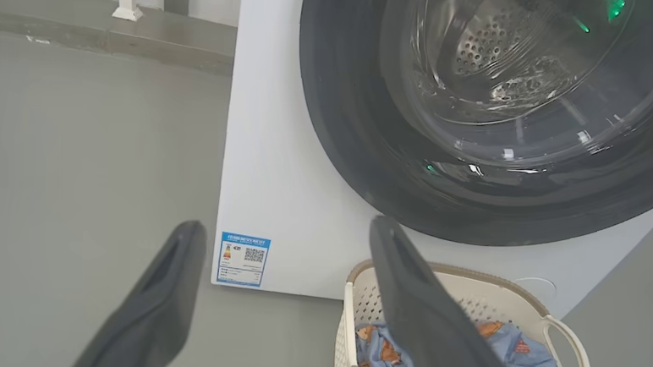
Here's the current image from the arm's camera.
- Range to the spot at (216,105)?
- That's 1038 mm.
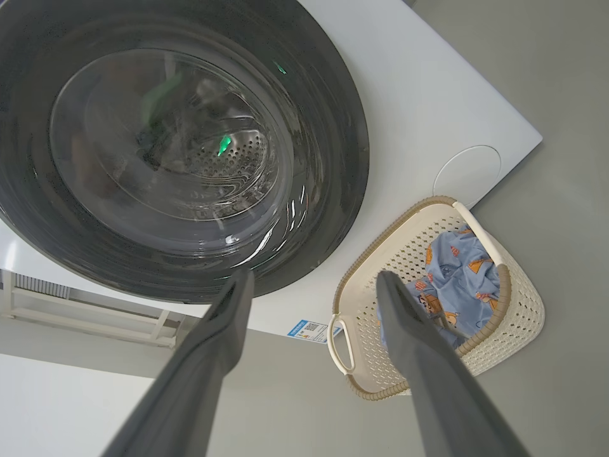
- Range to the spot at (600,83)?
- That's 414 mm.
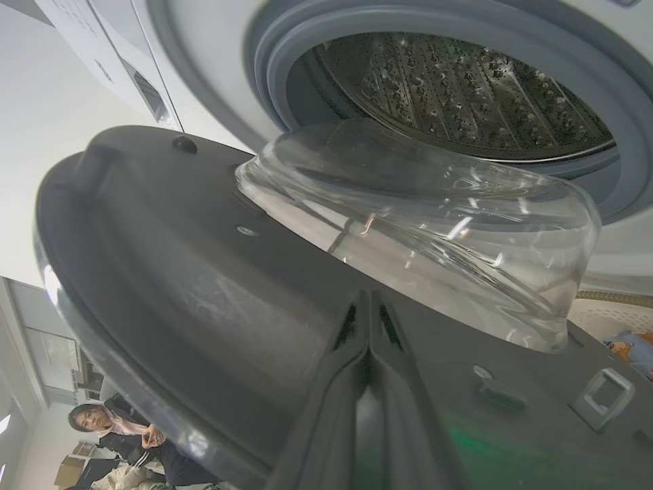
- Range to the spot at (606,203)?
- That's 249 mm.
